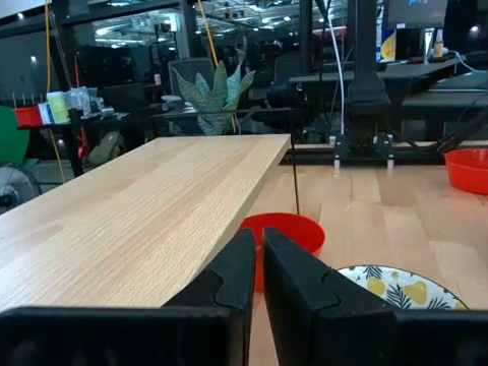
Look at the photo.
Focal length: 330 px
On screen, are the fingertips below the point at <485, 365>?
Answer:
No.
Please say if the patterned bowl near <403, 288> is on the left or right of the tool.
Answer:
Going by the photo, right.
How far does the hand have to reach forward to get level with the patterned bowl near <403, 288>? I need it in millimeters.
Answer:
About 148mm, forward only.
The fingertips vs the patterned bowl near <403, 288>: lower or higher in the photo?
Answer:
In the photo, the fingertips appear higher than the patterned bowl near <403, 288>.
